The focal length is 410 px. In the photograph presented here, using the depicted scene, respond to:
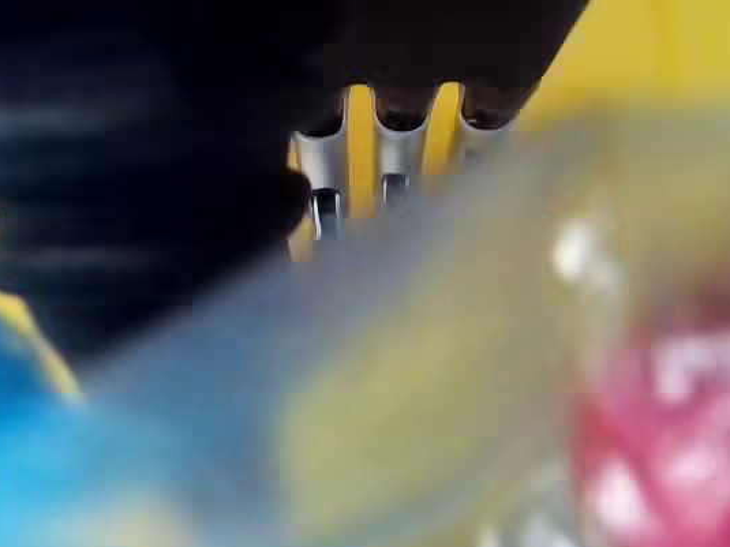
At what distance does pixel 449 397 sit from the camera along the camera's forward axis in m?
0.120

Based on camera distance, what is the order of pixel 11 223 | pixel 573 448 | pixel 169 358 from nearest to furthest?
1. pixel 11 223
2. pixel 169 358
3. pixel 573 448

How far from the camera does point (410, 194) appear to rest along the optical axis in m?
0.113

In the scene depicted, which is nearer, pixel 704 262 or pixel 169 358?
pixel 169 358

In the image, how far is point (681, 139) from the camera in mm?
127

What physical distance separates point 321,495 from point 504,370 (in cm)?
6.5

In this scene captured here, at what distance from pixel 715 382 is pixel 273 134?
0.141 m

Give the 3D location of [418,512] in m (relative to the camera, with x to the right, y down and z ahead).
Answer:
(0.015, 0.069, 0.115)

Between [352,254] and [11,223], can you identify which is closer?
[11,223]

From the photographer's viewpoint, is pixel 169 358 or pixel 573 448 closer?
pixel 169 358

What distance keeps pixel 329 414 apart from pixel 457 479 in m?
0.044

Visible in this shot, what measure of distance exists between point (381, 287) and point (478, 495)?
0.228 ft

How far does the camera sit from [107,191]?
2.41 inches

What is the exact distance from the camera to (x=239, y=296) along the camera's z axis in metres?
0.097

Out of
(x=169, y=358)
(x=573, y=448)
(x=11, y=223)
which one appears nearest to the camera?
(x=11, y=223)

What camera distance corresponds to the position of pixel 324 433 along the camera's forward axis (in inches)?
4.37

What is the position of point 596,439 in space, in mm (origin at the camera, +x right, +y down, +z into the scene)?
(70, 51, 124)

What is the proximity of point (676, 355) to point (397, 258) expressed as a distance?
9.1 centimetres

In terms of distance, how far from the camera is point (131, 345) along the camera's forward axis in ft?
0.303

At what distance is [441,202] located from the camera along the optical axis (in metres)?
0.117

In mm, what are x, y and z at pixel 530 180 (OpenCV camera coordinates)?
(49, -27, 126)

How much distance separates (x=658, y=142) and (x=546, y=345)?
0.226 ft

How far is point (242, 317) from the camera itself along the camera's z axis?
99 millimetres
